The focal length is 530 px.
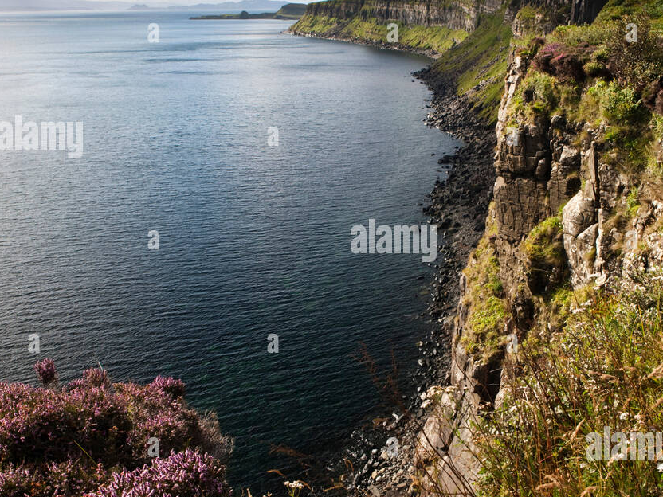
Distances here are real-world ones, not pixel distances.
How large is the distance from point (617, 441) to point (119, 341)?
133ft

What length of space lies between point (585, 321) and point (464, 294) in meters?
30.5

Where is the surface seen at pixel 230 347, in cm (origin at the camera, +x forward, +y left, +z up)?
(3944, 721, -729)

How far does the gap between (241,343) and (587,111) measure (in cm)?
2782

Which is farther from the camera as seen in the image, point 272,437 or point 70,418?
point 272,437

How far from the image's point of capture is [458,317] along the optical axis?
36290 mm

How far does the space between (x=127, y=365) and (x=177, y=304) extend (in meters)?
8.22

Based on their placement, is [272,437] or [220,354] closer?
[272,437]

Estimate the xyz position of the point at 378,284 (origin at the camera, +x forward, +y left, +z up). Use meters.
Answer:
(47.58, -4.36, -3.31)

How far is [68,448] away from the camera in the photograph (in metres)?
11.3

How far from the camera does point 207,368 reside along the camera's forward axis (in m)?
37.4

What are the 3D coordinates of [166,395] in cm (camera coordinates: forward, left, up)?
(1656, 495, -448)

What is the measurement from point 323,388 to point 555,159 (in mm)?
20306

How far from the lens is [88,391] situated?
13538mm

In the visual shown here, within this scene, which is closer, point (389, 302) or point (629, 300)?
point (629, 300)

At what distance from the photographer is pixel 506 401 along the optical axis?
21.3 ft

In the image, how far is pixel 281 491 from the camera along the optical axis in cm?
2719

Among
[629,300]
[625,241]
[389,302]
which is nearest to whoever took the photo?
[629,300]

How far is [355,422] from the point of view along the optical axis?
3230 centimetres

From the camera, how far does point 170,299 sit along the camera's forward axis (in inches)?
1795

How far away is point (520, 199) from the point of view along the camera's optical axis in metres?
31.8

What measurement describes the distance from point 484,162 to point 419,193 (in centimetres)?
1472

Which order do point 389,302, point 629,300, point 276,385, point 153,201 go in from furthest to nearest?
point 153,201, point 389,302, point 276,385, point 629,300
